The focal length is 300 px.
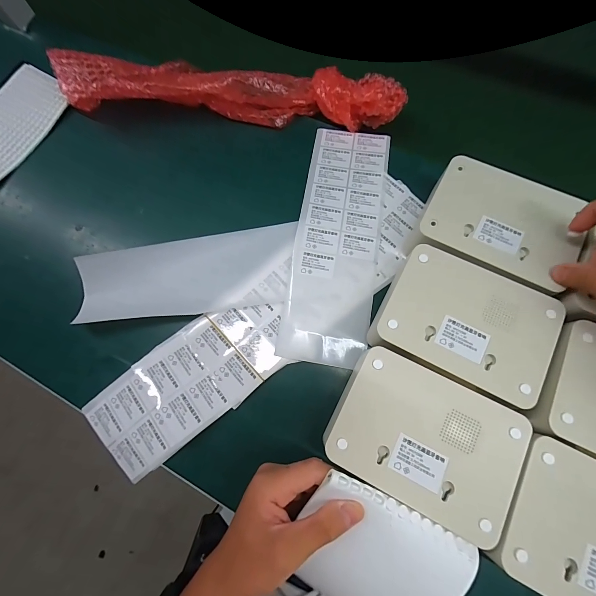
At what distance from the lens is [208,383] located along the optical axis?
314mm

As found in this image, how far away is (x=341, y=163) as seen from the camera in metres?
0.38

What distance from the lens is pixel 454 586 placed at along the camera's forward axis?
0.22 m

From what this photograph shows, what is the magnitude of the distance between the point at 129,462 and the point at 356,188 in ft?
1.27

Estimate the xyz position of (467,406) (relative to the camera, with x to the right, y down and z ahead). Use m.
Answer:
(0.139, 0.089, 0.250)

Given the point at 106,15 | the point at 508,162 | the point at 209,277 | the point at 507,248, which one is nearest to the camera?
the point at 507,248

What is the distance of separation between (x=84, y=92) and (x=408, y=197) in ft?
1.34

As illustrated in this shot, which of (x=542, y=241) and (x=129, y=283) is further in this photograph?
(x=129, y=283)

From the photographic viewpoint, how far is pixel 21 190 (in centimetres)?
39.5

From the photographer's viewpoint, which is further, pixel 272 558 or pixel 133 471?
pixel 133 471

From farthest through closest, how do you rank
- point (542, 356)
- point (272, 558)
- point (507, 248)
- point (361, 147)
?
point (361, 147) → point (507, 248) → point (542, 356) → point (272, 558)

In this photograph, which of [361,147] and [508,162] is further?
[508,162]

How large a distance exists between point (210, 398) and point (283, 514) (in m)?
0.13

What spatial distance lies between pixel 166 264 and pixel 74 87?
251 mm

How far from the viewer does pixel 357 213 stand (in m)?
0.36

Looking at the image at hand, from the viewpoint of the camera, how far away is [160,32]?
780 mm

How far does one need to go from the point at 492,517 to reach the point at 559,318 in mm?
170

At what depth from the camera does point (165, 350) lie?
32.3cm

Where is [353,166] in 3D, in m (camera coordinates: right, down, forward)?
(0.069, -0.163, 0.378)

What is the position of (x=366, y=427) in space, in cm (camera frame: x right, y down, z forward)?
(5.7, 10.7, 25.2)

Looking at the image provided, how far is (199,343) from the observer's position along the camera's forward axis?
0.33 meters

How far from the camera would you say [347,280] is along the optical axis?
0.34 meters

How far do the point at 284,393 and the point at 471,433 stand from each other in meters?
0.17
